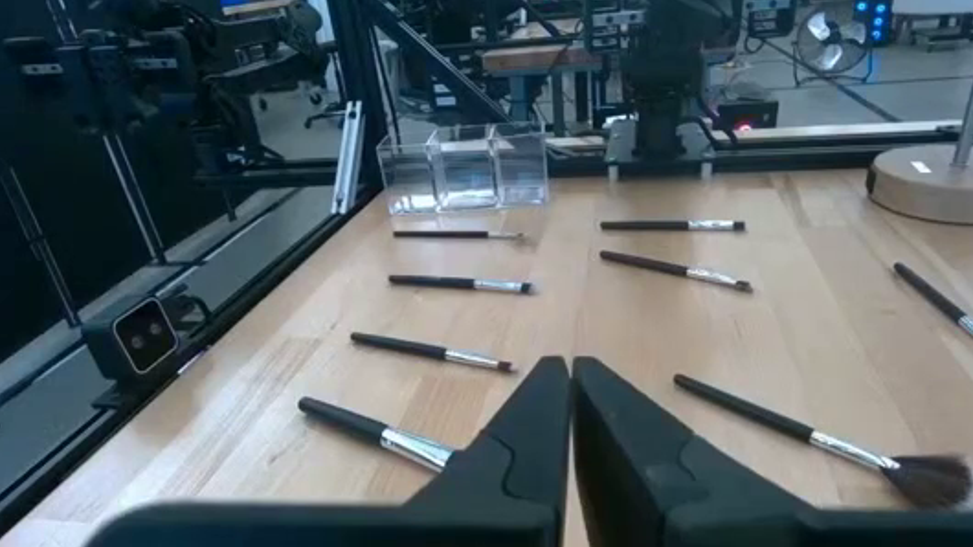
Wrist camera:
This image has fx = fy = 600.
From the camera's view, is the claim 'the silver ferrule near <426, 452> is not left of the makeup brush near <937, 480>' mistaken? Yes
Suppose an object were set at the exact midpoint of the makeup brush near <937, 480> and the silver ferrule near <426, 452>. Would it show up left of the makeup brush near <937, 480> in the image? Yes
